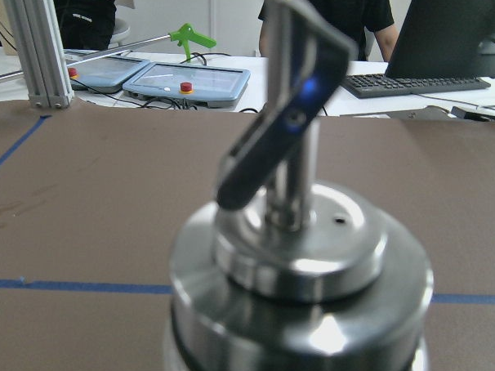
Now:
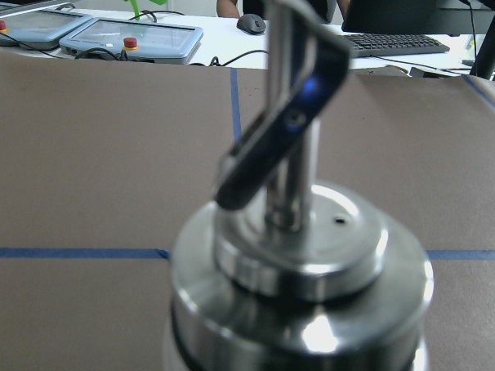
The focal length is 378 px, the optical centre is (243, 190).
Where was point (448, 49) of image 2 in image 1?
[489, 85]
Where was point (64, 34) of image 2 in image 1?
[127, 79]
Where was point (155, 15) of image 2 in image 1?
[205, 57]
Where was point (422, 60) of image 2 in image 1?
[463, 97]
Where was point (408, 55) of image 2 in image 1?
[448, 92]
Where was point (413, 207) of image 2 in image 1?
[460, 253]
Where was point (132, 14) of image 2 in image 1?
[184, 56]
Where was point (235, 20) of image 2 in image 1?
hidden
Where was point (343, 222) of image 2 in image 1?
moved
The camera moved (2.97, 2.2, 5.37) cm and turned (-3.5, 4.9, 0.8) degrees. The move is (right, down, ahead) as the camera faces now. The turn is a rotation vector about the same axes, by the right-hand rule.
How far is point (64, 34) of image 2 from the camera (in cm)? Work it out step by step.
In image 1: (127, 79)
Lens distortion: small
Without the rotation = (127, 79) rotated by (3.5, -4.9, -0.8) degrees = (86, 51)
Parallax in x = 86 - 64 = 22 px
Pixels from centre = 86 - 243 = -157 px
Depth = (focal length * move right - pixels from centre * move ahead) / parallax = (378 * 2.97 - (-157) * 5.37) / 22 = (1122.66 - (-843.09)) / 22 = 1965.75 / 22 = 89.4 cm
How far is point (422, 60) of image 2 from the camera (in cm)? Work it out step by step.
In image 1: (463, 97)
Lens distortion: small
Without the rotation = (463, 97) rotated by (3.5, -4.9, -0.8) degrees = (424, 74)
Parallax in y = 74 - 60 = 14 px
Pixels from centre = 74 - 190 = -116 px
Depth = (focal length * move down - pixels from centre * move ahead) / parallax = (378 * 2.2 - (-116) * 5.37) / 14 = (831.6 - (-622.92)) / 14 = 1454.52 / 14 = 103.9 cm
